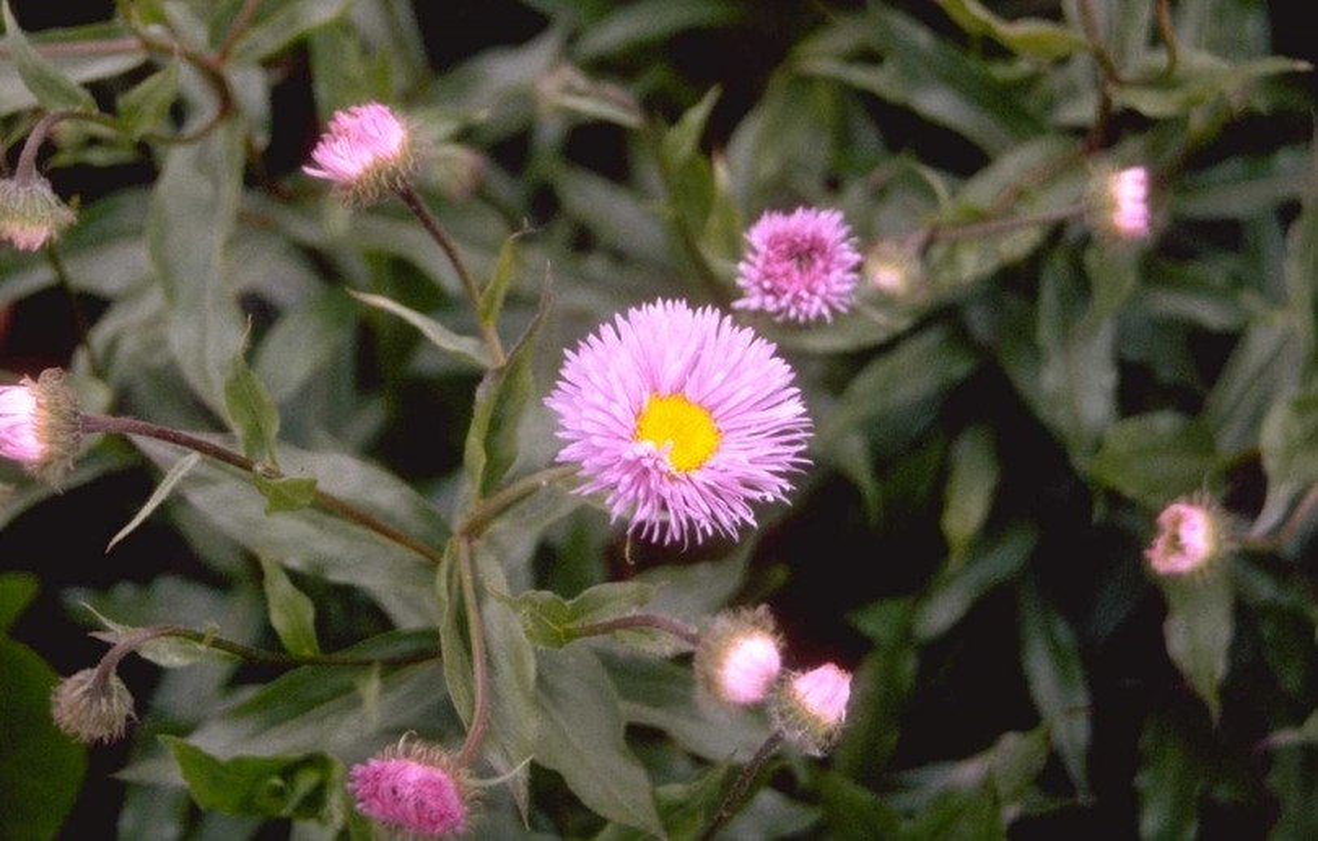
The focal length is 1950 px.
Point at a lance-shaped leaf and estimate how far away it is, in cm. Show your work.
Position in the image: (501, 410)
Opposite edges: (474, 496), (547, 278)
Apparent size = √((547 − 474)² + (496 − 278)²) = 230 px
Real size ≈ 4.1 cm
Depth = focal length × real size / apparent size = 1950 × 4.1 / 230 = 34.8 cm
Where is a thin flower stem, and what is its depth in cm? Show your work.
Position in the image: (256, 470)
Opposite edges: (83, 415), (441, 555)
Apparent size = √((441 − 83)² + (555 − 415)²) = 384 px
Real size ≈ 6.6 cm
Depth = focal length × real size / apparent size = 1950 × 6.6 / 384 = 33.5 cm
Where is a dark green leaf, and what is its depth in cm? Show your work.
Position in the image: (199, 256)
Opposite edges: (199, 142), (212, 409)
Apparent size = √((212 − 199)² + (409 − 142)²) = 267 px
Real size ≈ 5.7 cm
Depth = focal length × real size / apparent size = 1950 × 5.7 / 267 = 41.6 cm
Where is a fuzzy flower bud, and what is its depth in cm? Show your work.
Position in the image: (414, 791)
Opposite edges: (349, 773), (471, 809)
Apparent size = √((471 − 349)² + (809 − 773)²) = 127 px
Real size ≈ 2.0 cm
Depth = focal length × real size / apparent size = 1950 × 2.0 / 127 = 30.7 cm
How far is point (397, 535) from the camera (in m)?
0.36
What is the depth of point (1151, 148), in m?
0.43
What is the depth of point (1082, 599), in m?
0.45
